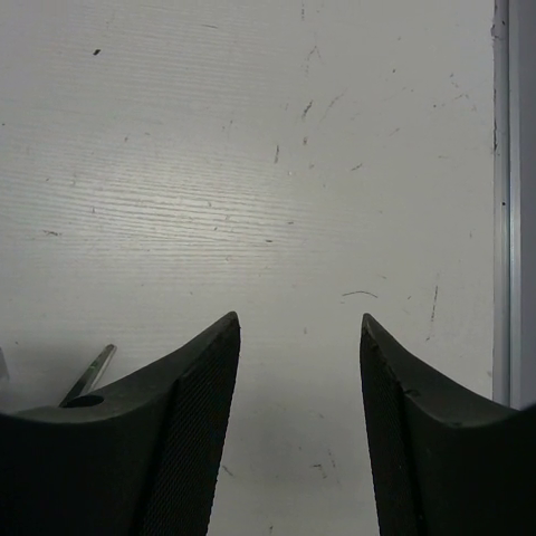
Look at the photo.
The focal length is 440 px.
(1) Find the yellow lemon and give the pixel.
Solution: I can't find the yellow lemon in this picture.
